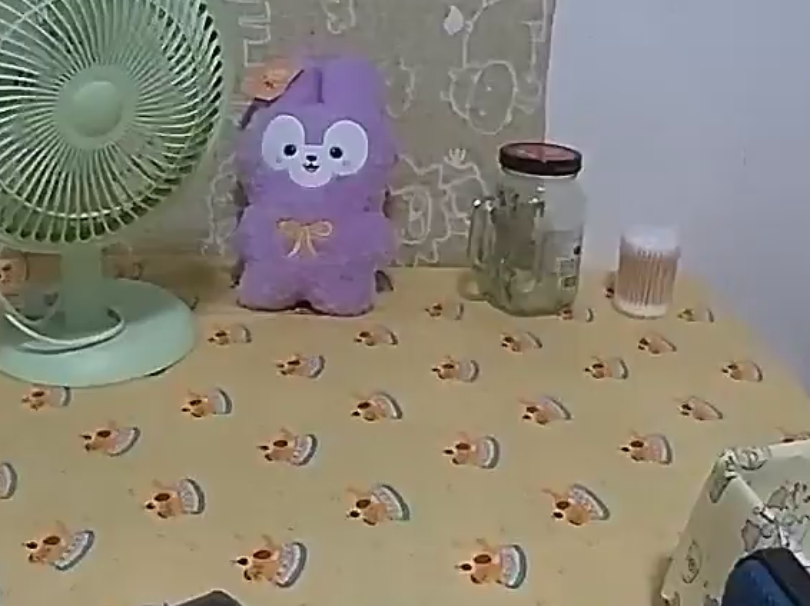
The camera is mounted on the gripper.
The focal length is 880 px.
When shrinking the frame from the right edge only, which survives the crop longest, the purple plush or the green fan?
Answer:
the green fan
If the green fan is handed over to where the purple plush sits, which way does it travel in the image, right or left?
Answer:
right
